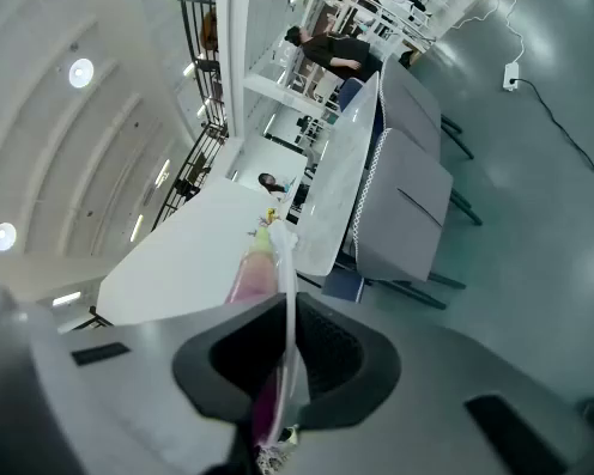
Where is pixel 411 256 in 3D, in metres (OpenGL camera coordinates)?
(0.317, -0.061, -0.462)

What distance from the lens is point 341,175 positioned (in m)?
0.771

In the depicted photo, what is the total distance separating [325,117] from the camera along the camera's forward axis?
9.580ft

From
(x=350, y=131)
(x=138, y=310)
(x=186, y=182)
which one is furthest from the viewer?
(x=186, y=182)

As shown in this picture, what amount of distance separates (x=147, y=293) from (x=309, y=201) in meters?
4.054

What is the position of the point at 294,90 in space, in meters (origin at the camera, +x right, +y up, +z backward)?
(-0.055, 2.880, -2.853)

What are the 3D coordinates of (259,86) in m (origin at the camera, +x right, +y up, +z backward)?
(-0.735, 2.869, -2.708)

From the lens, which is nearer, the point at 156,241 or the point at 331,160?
the point at 331,160

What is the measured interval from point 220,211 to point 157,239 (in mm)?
1499

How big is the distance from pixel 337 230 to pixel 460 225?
0.775m

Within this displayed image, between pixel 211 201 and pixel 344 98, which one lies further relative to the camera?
pixel 211 201

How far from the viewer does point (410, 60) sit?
1556mm

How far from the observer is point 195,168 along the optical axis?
4740mm

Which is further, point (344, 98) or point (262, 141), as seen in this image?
point (262, 141)

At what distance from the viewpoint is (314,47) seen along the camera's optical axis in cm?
133.8

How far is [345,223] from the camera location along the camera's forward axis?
0.604 metres

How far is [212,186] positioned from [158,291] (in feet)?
8.183

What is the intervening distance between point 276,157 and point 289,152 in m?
0.555

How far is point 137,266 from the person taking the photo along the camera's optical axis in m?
3.130

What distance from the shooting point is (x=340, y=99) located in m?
1.165

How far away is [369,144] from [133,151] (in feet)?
24.491

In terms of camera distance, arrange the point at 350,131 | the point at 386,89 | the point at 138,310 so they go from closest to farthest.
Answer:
the point at 386,89 → the point at 350,131 → the point at 138,310

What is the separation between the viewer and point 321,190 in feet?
3.260
